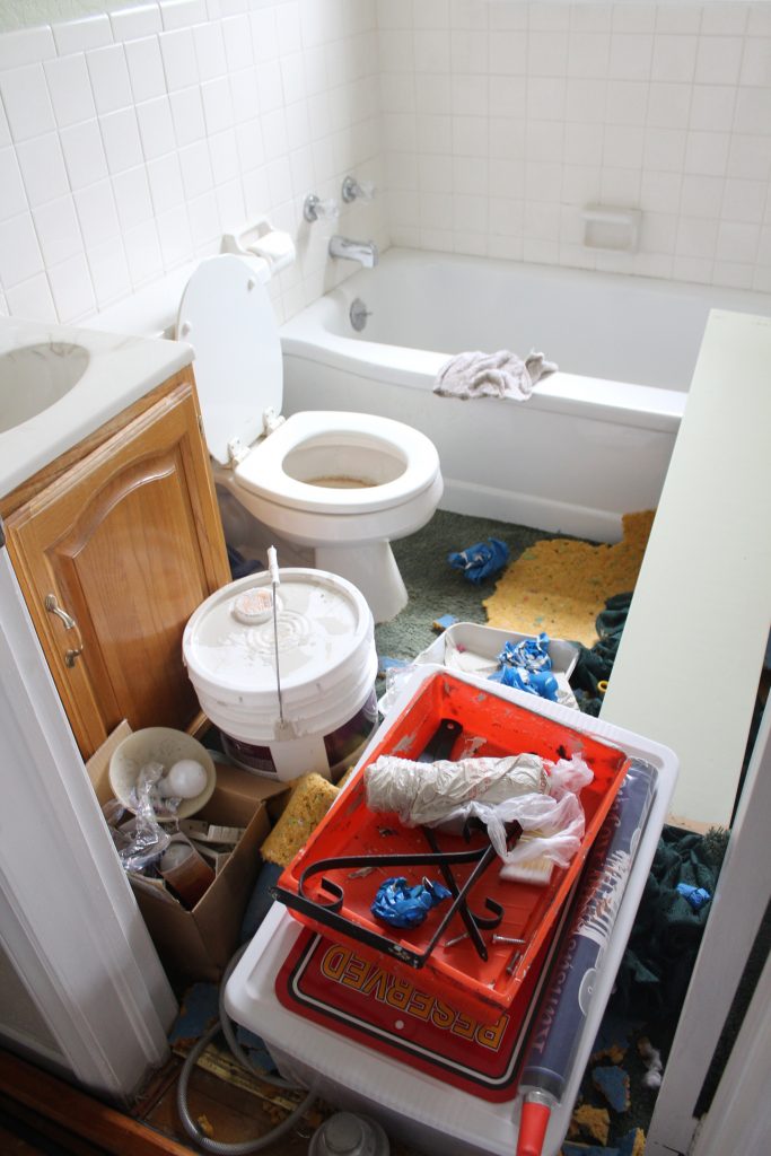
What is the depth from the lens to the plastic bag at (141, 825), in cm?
143.2
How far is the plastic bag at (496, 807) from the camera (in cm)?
127.4
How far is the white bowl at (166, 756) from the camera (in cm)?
155.8
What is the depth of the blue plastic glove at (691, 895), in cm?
143.7
